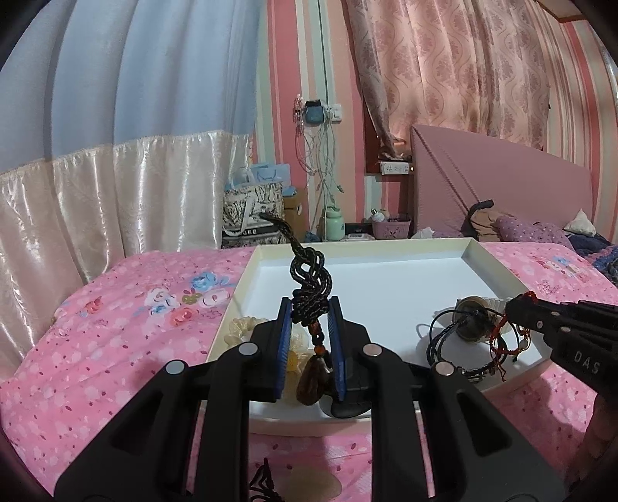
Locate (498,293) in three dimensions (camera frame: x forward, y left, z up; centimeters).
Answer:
(23.1, -24.5, -6.2)

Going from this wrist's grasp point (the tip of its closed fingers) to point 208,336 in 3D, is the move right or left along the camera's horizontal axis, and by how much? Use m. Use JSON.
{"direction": "left", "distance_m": 0.099}

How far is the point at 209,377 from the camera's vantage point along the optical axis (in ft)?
0.21

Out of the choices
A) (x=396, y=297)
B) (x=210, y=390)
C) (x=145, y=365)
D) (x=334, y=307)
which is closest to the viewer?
(x=210, y=390)

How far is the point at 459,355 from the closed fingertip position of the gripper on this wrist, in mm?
154

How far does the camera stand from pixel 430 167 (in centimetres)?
99.2

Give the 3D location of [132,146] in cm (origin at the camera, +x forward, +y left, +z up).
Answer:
(37.3, 37.4, 21.0)

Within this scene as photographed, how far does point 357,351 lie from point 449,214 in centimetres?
120.3

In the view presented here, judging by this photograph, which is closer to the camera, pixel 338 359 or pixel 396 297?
pixel 338 359

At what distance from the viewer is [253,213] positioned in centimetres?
79.3

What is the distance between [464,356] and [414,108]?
1.18m

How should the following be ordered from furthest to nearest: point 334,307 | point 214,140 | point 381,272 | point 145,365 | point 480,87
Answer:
point 480,87
point 214,140
point 381,272
point 145,365
point 334,307

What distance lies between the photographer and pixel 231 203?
0.77 meters

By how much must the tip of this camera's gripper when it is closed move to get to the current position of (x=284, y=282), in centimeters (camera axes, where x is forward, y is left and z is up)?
(17.0, 3.0, -1.2)

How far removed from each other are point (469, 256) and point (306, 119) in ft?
3.25

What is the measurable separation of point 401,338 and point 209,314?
0.20 metres

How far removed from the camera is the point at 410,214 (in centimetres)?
114.1

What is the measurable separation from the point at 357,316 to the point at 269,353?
0.576 ft

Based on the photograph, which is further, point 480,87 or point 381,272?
point 480,87

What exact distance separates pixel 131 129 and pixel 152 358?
1.483ft

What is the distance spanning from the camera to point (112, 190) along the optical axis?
1.110ft

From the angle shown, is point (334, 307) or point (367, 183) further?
point (367, 183)

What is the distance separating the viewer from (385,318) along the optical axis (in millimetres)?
229

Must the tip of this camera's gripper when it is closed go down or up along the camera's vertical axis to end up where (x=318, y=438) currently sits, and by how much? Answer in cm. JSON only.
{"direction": "down", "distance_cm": 9.6}

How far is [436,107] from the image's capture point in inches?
37.60

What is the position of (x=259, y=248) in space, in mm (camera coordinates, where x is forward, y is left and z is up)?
(324, 67, -4)

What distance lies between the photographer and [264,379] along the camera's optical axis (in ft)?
0.21
